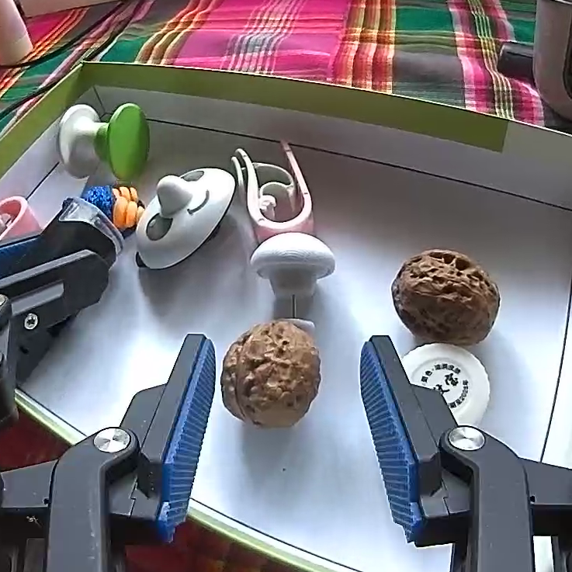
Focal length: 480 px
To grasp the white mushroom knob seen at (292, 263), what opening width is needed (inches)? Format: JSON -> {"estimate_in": 0.8}
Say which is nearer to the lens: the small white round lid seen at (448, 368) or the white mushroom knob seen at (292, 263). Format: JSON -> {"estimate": "small white round lid"}
